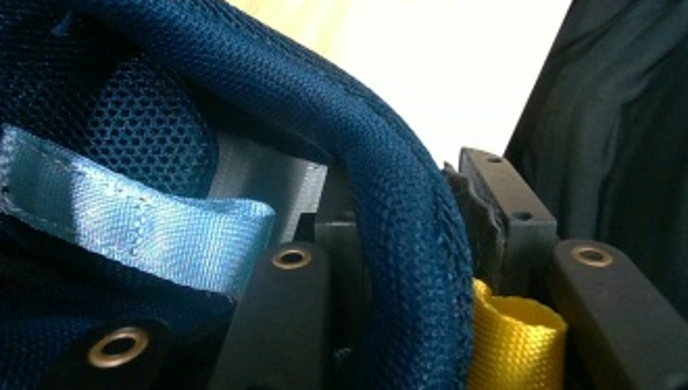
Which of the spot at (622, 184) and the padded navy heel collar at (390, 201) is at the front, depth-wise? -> padded navy heel collar at (390, 201)
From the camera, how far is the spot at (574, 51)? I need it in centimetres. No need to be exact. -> 31
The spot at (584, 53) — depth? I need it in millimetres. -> 301
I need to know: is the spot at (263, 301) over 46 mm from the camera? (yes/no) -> yes
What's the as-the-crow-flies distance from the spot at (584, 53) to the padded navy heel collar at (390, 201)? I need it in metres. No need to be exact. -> 0.29
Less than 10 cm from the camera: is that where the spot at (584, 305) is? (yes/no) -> yes
